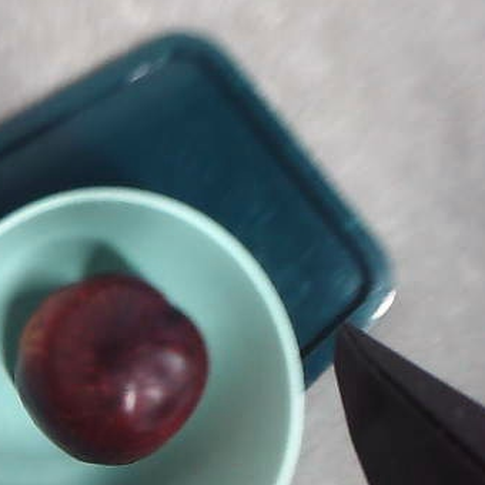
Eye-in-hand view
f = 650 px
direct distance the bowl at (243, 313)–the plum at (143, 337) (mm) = 44
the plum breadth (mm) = 59
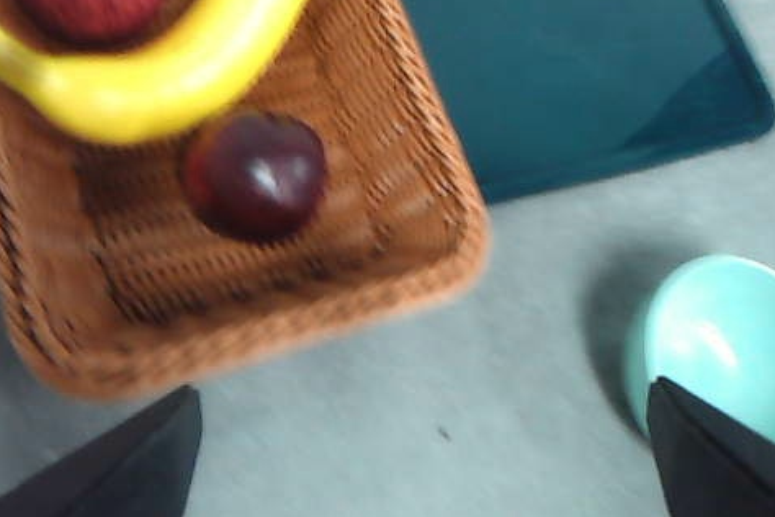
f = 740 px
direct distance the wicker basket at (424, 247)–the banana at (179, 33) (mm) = 149
